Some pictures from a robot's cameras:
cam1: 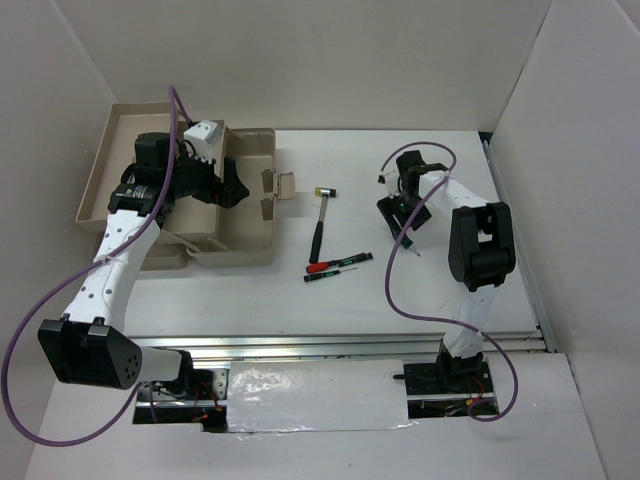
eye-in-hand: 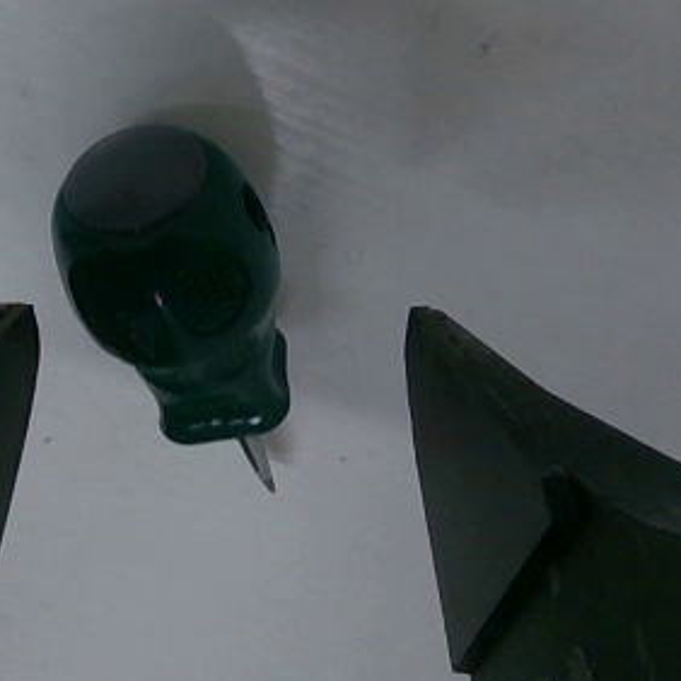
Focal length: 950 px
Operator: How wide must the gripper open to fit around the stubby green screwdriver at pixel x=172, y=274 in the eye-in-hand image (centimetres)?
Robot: 2.9
